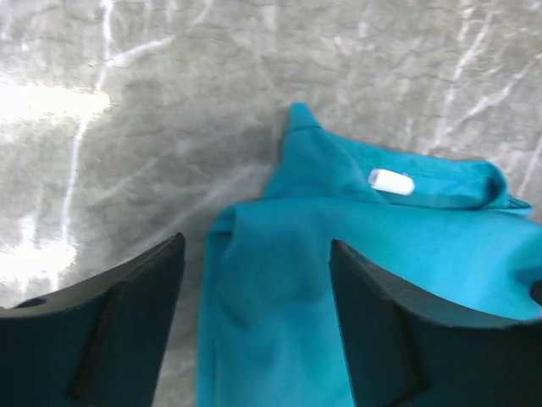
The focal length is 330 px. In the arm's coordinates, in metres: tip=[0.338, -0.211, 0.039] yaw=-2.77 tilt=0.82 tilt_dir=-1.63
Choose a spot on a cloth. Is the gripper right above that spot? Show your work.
Cloth: at (458, 237)
Going straight down, the gripper lands at: (253, 243)
Offset right in the image ≈ 0.123 m
Offset up in the image ≈ -0.006 m
Image right, in the arm's axes = (cos(yaw), sin(yaw)) = (cos(-2.77), sin(-2.77)) = (-0.932, -0.363)
Image up, in the arm's axes = (-sin(yaw), cos(yaw)) = (0.363, -0.932)
Move = offset right * image right + offset up * image up = 0.123 * (-0.932, -0.363) + (-0.006) * (0.363, -0.932) = (-0.117, -0.039) m
New position = tip + move = (0.338, -0.211) + (-0.117, -0.039) = (0.221, -0.250) m
Length of the move = sqrt((-0.117)^2 + (-0.039)^2) = 0.123 m
Lined up (within 0.02 m)? 0.123 >= 0.02, so no
